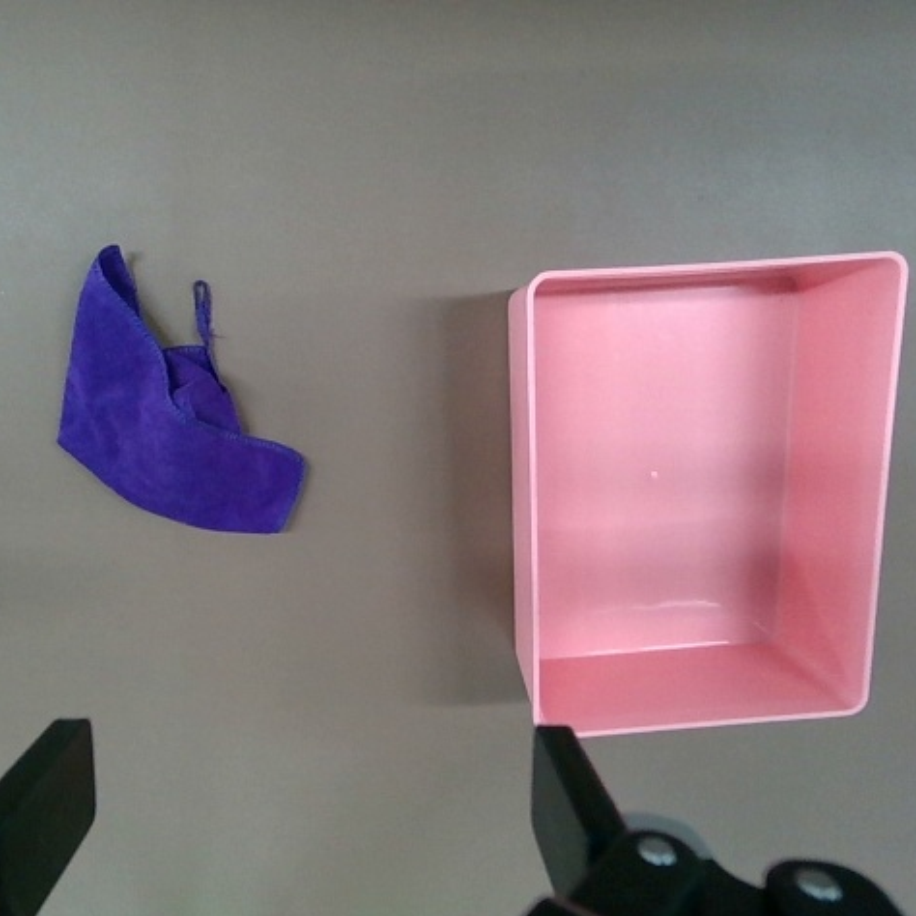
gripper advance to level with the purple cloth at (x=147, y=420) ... 394 mm.
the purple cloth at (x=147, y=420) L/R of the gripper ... Left.
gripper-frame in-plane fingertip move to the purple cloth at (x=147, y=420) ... 148 mm left / 49 mm up.
